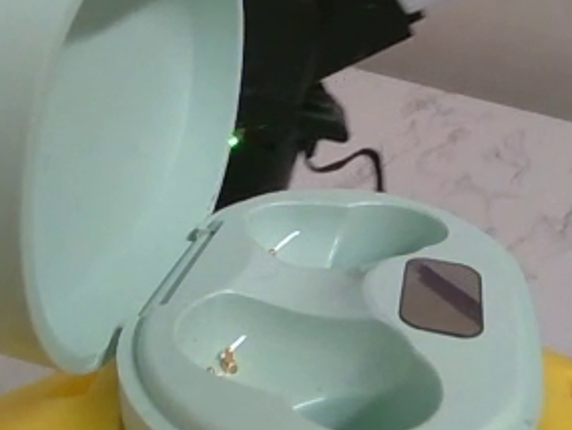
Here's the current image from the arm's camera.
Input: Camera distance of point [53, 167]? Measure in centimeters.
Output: 7.9
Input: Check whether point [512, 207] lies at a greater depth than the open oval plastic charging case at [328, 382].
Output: yes
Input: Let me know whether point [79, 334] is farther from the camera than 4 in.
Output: no
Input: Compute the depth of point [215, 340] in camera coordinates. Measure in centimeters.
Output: 7.7
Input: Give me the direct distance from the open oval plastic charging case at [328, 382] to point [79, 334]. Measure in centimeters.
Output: 2.3
